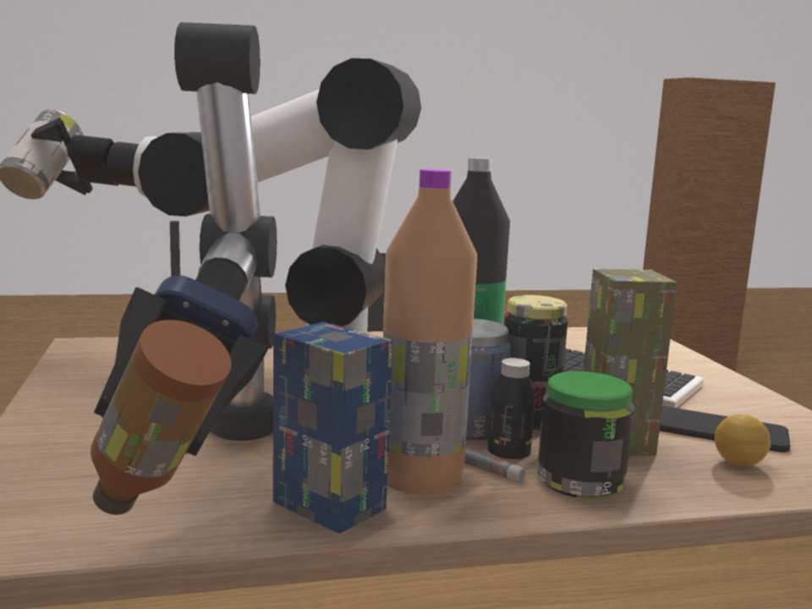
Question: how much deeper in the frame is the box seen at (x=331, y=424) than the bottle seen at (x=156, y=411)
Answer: About 7.5 inches

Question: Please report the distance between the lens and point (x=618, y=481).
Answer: About 31.2 inches

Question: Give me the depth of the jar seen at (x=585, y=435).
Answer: About 30.4 inches

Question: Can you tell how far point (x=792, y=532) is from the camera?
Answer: About 31.1 inches

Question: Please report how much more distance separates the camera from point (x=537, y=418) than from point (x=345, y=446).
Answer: About 10.4 inches

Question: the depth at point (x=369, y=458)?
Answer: About 28.3 inches

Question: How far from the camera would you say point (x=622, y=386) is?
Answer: About 31.4 inches

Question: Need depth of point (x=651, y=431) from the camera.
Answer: About 35.2 inches

